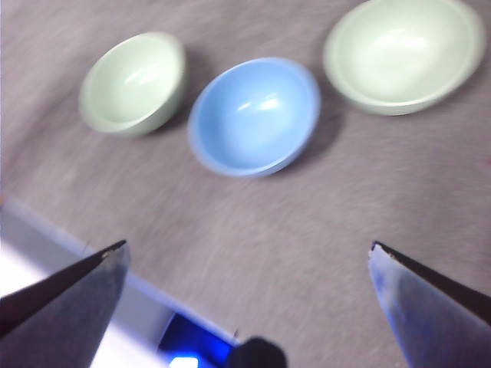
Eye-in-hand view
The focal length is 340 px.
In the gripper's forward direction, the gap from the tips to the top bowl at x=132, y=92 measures 37.8 centimetres.
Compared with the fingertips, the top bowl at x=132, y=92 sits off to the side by 16.4 centimetres to the left.
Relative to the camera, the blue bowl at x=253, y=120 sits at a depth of 41.4 centimetres.
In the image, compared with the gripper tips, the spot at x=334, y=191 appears higher.
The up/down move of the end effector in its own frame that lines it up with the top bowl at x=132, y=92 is 1.6 centimetres up.
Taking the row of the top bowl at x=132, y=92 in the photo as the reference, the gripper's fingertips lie below it.
